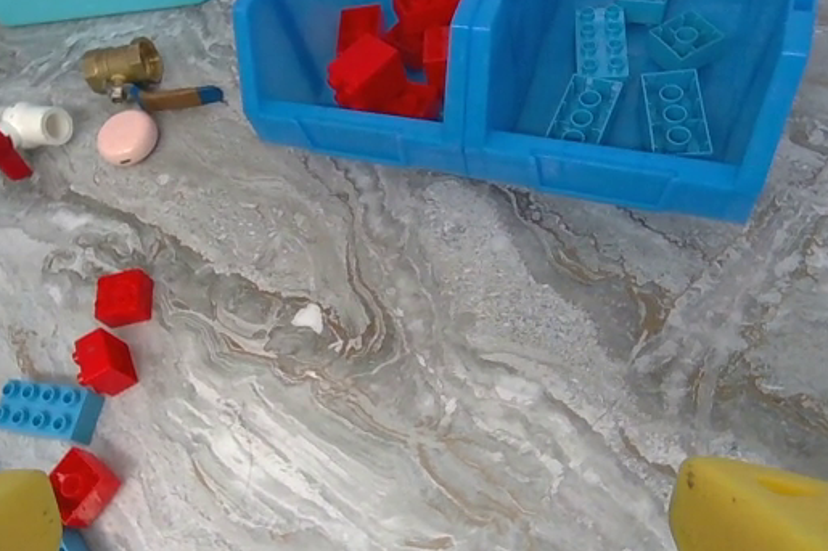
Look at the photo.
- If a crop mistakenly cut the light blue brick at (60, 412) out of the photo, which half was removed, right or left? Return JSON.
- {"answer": "left"}
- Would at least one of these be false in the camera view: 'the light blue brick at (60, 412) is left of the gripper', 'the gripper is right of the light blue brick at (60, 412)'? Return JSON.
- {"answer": "no"}
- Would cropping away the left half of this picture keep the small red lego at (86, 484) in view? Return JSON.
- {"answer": "no"}
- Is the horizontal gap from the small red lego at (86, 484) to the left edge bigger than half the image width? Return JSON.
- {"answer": "no"}
